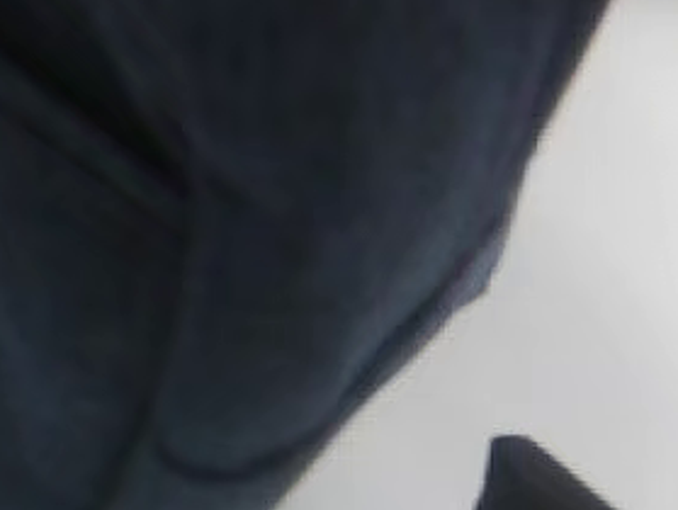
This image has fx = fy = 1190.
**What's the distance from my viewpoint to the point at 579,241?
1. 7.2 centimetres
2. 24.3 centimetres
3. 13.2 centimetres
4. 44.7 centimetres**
2

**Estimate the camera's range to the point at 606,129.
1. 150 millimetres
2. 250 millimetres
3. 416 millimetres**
2

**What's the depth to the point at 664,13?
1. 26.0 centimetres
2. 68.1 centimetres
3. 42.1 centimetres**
1

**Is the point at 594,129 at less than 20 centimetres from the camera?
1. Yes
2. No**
2

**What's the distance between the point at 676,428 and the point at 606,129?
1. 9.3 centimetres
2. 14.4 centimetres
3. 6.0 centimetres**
3

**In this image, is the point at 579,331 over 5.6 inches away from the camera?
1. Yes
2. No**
1

